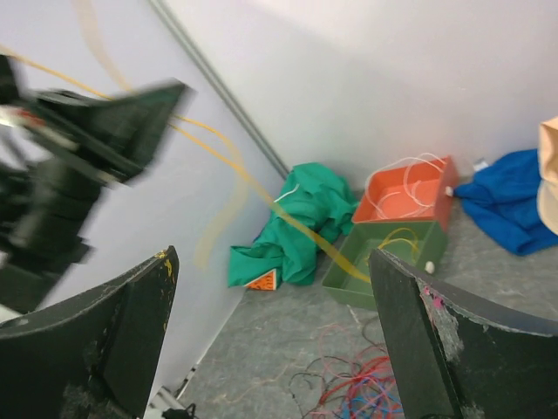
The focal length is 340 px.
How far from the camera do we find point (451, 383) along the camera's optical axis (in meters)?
0.08

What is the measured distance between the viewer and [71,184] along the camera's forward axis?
293 mm

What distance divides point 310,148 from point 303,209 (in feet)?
0.86

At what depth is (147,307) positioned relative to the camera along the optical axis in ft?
0.38

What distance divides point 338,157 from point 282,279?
385mm

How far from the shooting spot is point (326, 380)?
61.1cm

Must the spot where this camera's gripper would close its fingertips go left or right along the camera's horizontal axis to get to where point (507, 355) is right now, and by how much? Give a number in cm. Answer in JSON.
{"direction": "right", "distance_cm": 4.4}

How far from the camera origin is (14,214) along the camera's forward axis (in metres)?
0.31

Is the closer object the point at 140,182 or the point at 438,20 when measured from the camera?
the point at 438,20

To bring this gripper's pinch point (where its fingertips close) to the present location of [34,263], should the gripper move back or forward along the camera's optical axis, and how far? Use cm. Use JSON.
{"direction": "forward", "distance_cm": 17.4}

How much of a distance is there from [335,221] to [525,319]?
0.78m

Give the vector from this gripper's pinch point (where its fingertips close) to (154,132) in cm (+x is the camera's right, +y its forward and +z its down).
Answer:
(-10.2, 13.9, -8.7)

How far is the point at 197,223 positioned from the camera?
969mm

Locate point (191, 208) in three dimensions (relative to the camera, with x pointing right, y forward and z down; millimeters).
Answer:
(-242, 960, -6)

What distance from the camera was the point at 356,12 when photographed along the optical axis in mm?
671

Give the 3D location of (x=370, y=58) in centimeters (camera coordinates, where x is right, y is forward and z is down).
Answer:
(19.8, 72.2, -32.4)

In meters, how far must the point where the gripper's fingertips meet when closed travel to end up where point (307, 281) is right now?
0.70

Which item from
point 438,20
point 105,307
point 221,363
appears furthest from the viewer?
point 221,363

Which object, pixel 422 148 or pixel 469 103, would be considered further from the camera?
pixel 422 148

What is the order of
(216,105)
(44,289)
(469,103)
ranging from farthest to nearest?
1. (216,105)
2. (469,103)
3. (44,289)

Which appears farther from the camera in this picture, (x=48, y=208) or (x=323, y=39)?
(x=323, y=39)

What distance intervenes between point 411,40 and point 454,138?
23.7 centimetres

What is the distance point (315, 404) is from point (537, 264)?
43.3cm

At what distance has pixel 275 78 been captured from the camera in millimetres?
903

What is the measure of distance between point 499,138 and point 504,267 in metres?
0.29

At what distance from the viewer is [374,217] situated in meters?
0.85

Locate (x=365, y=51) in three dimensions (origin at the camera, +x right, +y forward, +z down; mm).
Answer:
(187, 717, -335)
